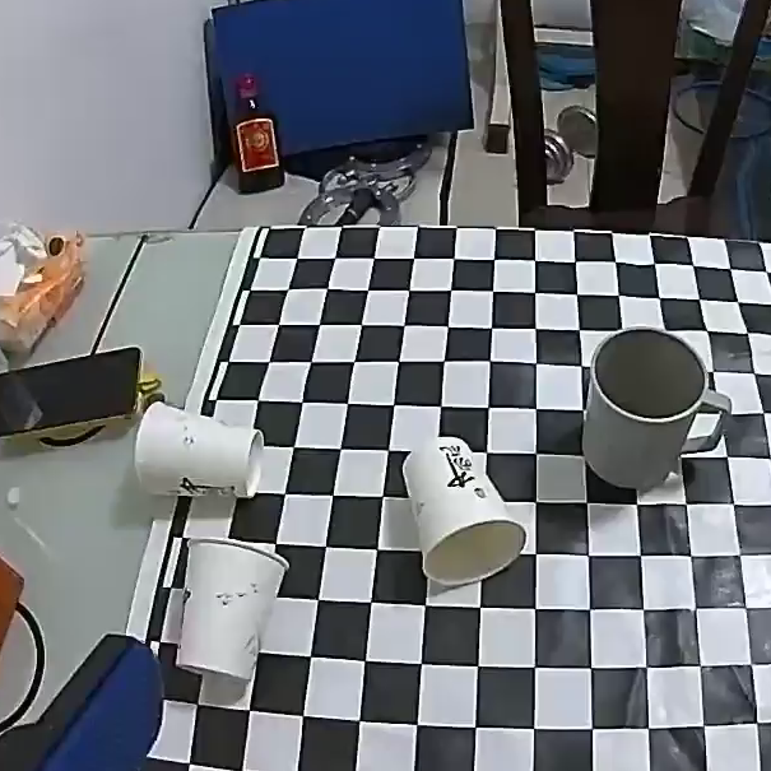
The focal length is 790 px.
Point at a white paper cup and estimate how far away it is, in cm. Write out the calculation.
Location: (459, 509)
Edge pixels: (449, 437), (481, 580)
Apparent size = √((481 − 449)² + (580 − 437)²) = 147 px
True size ≈ 10.7 cm
Distance = focal length × true size ÷ apparent size = 790 × 10.7 ÷ 147 = 57.5 cm
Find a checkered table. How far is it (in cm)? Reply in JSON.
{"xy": [600, 757], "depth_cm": 48.9}
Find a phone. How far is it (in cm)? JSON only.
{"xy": [61, 391], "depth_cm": 64.4}
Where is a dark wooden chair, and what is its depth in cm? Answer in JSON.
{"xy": [631, 56], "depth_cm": 110.4}
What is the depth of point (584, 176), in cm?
186.4
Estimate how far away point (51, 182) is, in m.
0.812
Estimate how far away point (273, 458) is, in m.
0.632
